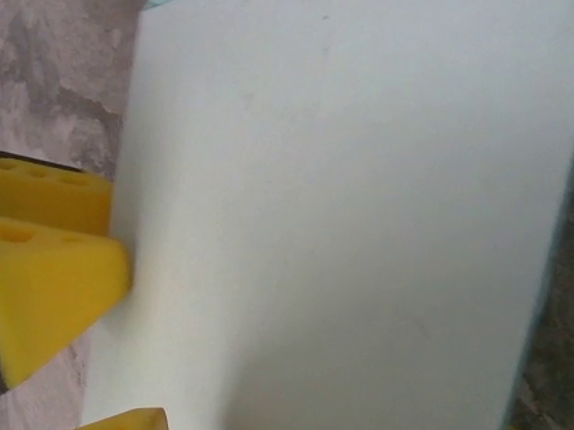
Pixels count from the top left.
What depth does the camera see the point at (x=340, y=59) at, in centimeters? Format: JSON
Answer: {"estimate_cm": 8.2}
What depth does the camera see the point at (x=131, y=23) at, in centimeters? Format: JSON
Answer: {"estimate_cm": 26.5}
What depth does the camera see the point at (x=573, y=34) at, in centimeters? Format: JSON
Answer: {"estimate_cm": 5.1}
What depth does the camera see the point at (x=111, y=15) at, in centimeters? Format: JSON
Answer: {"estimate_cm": 28.6}
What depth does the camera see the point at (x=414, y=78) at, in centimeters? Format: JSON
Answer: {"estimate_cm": 6.8}
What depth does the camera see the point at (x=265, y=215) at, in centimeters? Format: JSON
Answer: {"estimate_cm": 9.4}
